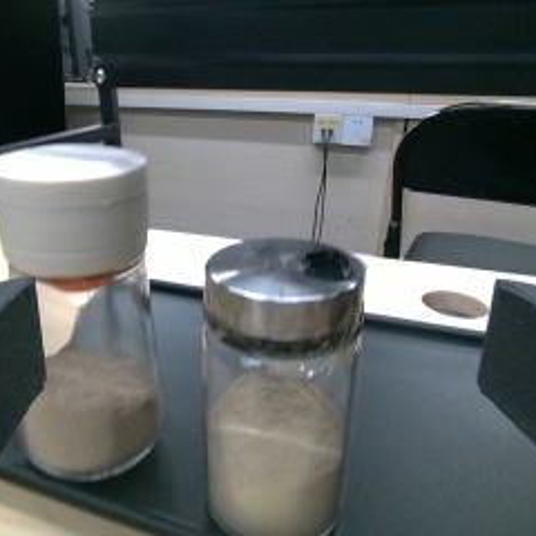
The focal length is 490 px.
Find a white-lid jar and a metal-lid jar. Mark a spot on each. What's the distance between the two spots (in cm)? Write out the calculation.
White-lid jar: at (79, 307), depth ≈ 18.3 cm
Metal-lid jar: at (282, 387), depth ≈ 15.6 cm
Offset in the image plane ≈ 7.7 cm
Depth offset = 18.3 - 15.6 = 2.7 cm
Straight-line distance = √(offset in the image plane² + depth offset²) = √(7.7² + 2.7²) = 8.2 cm
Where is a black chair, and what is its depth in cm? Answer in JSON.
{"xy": [534, 190], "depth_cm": 85.2}
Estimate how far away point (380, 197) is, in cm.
155.7
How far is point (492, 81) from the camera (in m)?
0.27
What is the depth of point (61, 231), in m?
0.17
